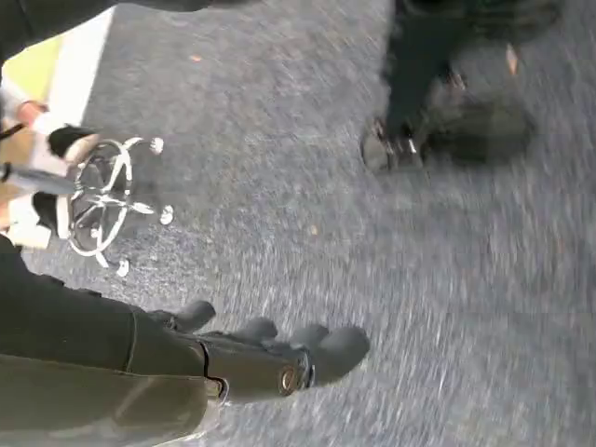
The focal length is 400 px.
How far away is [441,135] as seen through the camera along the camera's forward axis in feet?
2.113

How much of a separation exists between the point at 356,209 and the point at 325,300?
170 mm

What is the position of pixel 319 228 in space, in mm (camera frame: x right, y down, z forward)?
(38, 9, 758)

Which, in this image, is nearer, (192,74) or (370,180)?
(370,180)

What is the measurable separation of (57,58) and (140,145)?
646 millimetres

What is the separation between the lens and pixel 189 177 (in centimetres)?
100.8

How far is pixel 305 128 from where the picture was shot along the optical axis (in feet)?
2.721

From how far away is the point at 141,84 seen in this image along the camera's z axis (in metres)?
1.242

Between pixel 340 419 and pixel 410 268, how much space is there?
26.9cm

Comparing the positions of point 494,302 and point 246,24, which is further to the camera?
point 246,24

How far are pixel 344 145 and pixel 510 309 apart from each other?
388 mm

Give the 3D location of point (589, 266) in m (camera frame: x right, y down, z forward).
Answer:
(0.356, 0.053, 0.526)

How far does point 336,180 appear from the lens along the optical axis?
29.95 inches

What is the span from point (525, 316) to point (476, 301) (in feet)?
0.199

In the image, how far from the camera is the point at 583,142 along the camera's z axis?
0.559 meters

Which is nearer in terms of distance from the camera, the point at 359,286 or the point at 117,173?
the point at 359,286

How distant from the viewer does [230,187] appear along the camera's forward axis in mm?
916

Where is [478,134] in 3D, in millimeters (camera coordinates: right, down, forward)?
(266, -133, 625)

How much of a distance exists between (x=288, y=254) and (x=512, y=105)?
43.9 centimetres

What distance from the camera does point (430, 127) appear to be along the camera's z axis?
64.6cm

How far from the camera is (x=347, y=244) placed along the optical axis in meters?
0.718
